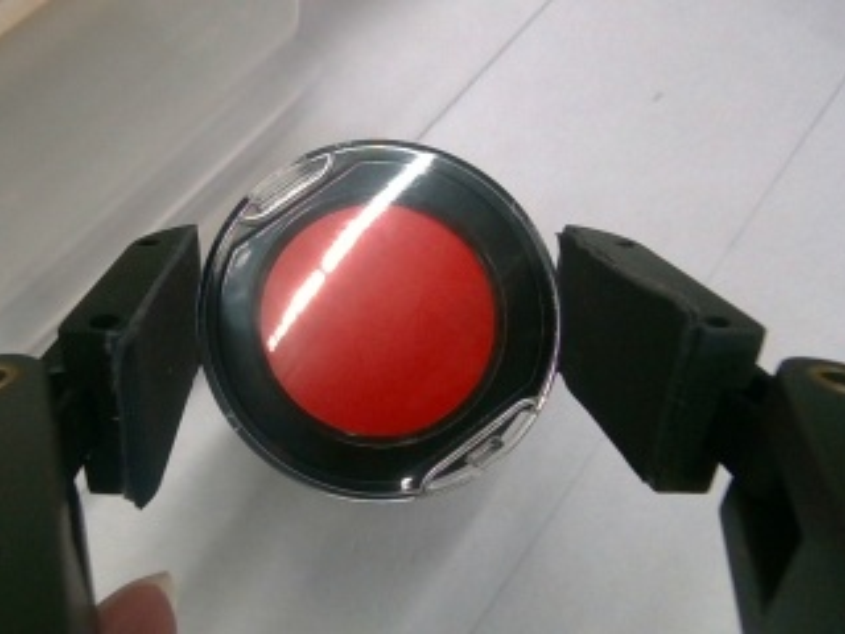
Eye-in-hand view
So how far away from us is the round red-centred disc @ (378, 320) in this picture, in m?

About 0.090 m from the camera.

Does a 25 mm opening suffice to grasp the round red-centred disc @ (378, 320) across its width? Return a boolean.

False

